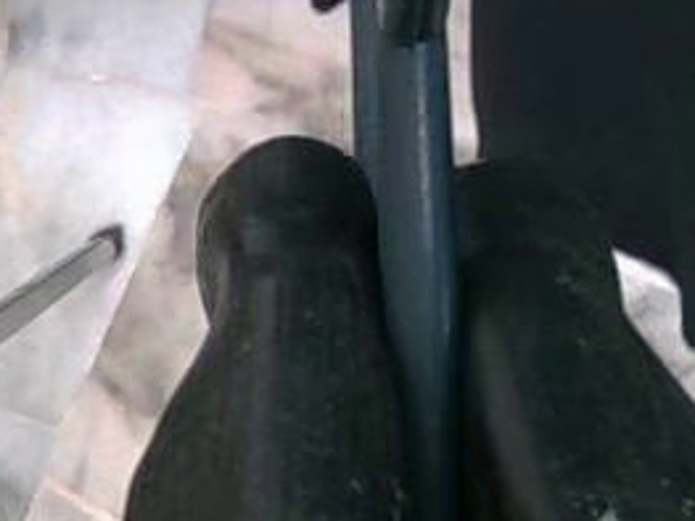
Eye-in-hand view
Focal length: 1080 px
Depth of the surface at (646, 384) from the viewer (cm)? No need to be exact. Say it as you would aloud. Seven centimetres
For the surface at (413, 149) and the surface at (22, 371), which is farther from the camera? The surface at (22, 371)
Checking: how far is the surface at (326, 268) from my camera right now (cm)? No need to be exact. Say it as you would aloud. Eight centimetres
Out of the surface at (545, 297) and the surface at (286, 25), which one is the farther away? The surface at (286, 25)
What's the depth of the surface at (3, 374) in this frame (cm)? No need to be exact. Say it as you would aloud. Ninety-four centimetres
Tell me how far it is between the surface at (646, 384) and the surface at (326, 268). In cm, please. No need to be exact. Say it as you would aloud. Two centimetres
